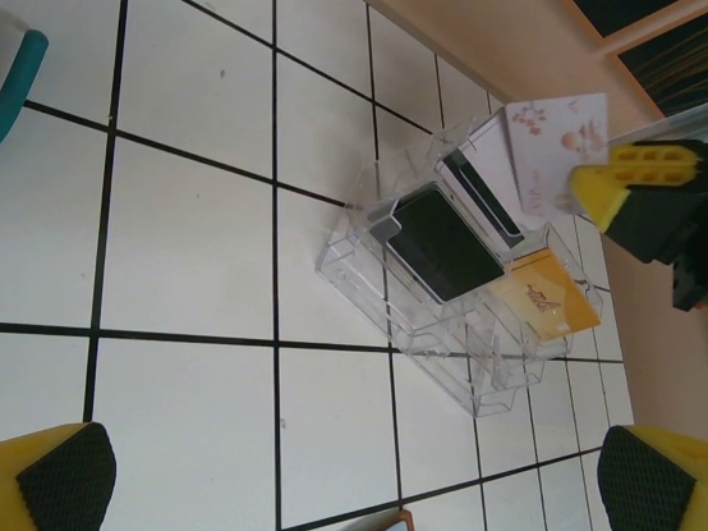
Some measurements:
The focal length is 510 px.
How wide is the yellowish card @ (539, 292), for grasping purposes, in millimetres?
48 mm
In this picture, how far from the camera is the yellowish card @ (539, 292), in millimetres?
371 mm
